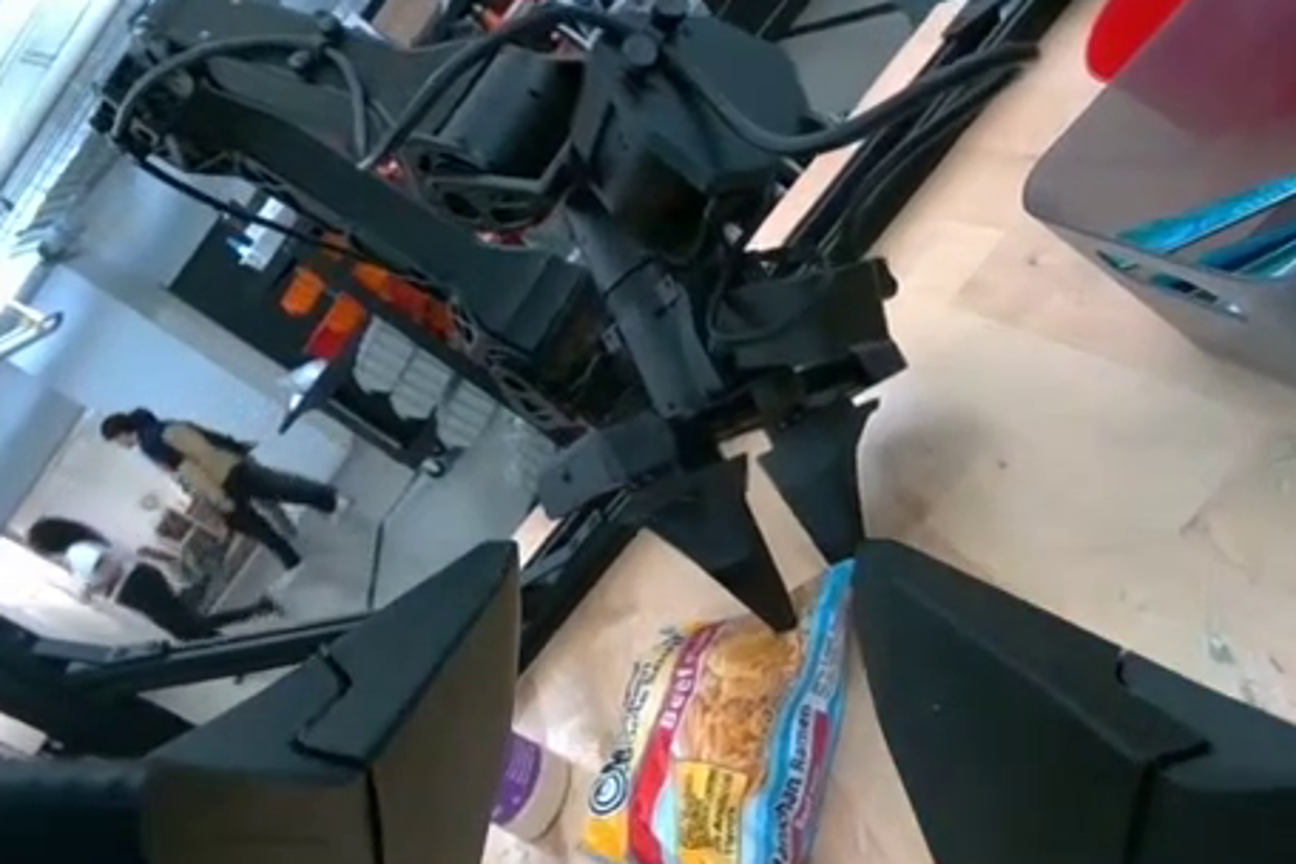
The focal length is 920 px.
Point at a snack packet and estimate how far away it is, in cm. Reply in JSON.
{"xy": [709, 791], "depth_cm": 33.5}
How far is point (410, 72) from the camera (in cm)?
39.2
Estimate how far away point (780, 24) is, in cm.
448.5
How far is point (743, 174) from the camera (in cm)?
30.9
